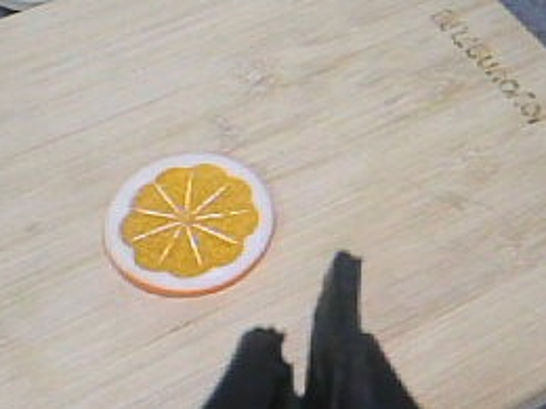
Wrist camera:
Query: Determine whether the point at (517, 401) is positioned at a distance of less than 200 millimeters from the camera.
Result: No
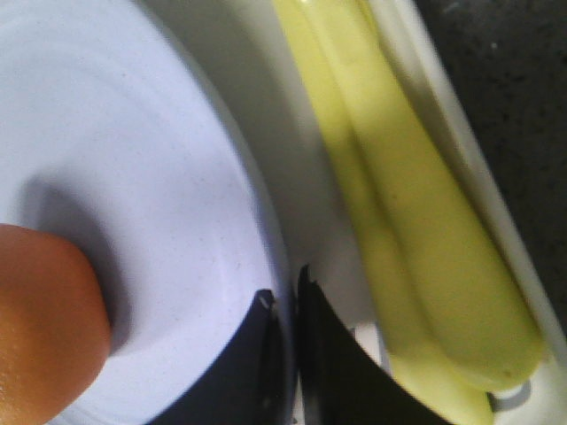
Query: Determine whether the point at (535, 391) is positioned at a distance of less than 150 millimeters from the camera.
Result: Yes
